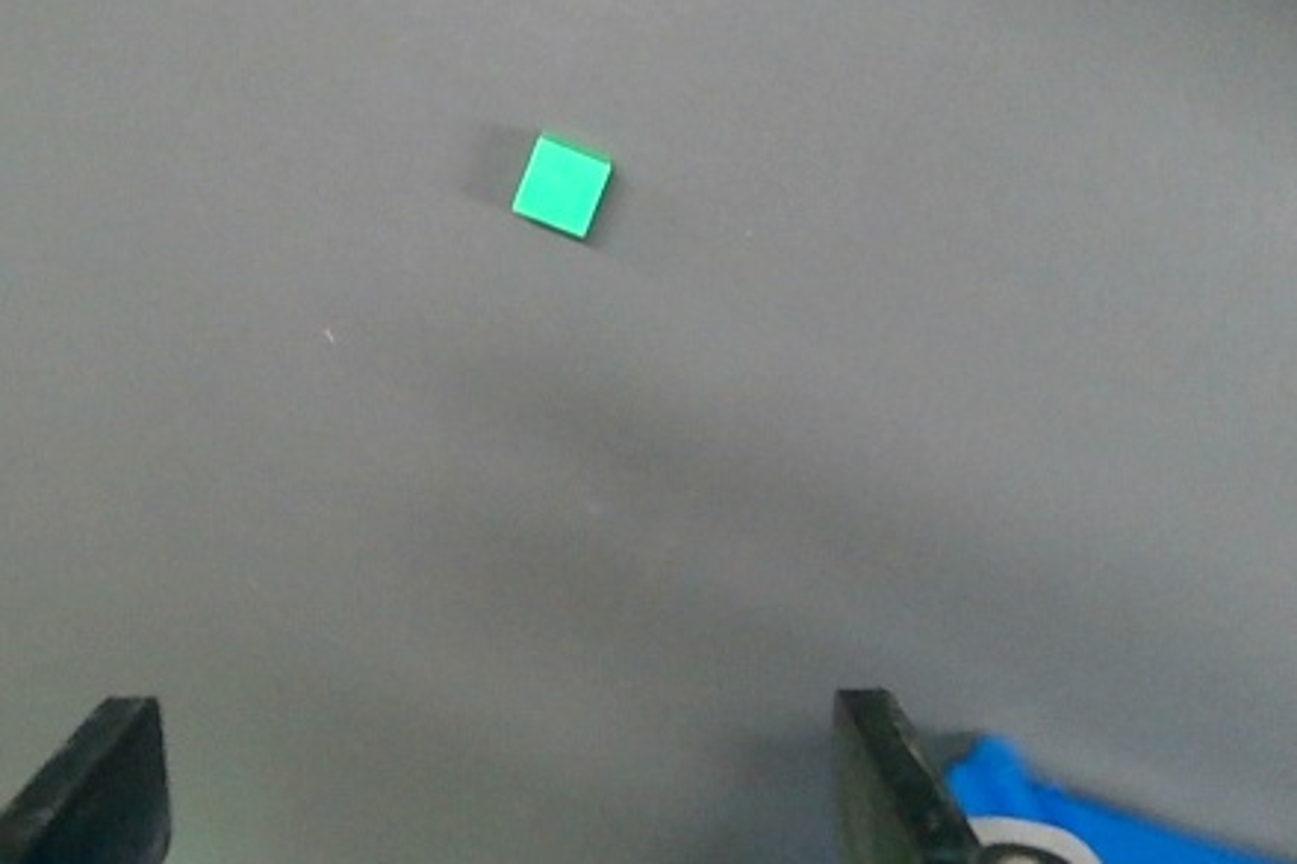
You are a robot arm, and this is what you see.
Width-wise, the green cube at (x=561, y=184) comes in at 1.4in.
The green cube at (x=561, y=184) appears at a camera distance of 20.1in.
